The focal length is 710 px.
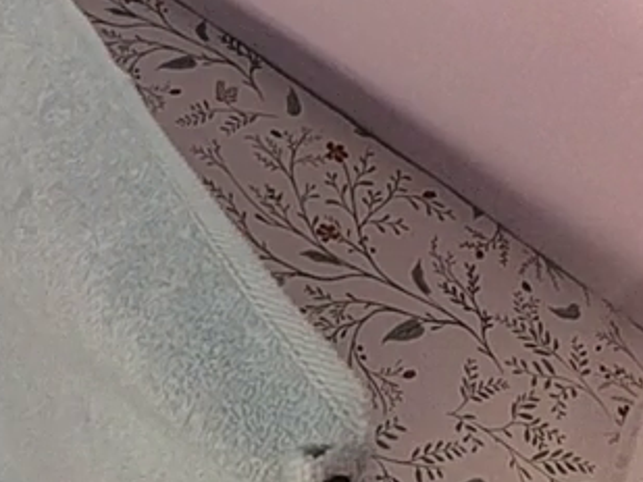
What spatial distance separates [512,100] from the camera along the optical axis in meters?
0.468

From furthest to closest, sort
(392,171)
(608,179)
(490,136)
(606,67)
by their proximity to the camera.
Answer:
(392,171), (490,136), (608,179), (606,67)

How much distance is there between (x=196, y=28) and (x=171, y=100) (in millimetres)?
89

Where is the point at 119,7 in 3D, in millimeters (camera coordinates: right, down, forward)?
(-178, -203, 582)

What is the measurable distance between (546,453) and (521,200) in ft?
0.618

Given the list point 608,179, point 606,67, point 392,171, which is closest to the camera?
point 606,67

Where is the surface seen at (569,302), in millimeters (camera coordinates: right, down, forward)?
(189, 50, 521)

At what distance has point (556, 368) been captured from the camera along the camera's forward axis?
1.600 feet

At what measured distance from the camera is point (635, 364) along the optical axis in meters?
0.505

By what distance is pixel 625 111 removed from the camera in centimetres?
42.0

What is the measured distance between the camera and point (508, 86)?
463 mm

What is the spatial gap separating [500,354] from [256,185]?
21.2 cm

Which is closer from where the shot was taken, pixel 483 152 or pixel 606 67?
pixel 606 67

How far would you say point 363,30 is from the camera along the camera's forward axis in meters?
0.507

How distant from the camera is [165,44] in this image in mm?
571

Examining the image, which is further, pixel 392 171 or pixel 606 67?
pixel 392 171

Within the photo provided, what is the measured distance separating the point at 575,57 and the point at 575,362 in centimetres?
22.0

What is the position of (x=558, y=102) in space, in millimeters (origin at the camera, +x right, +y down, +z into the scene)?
(158, -89, 447)

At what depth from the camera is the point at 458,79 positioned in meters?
0.484

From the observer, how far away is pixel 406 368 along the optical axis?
18.26 inches

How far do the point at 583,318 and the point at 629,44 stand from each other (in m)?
0.218

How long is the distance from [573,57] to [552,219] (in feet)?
0.457
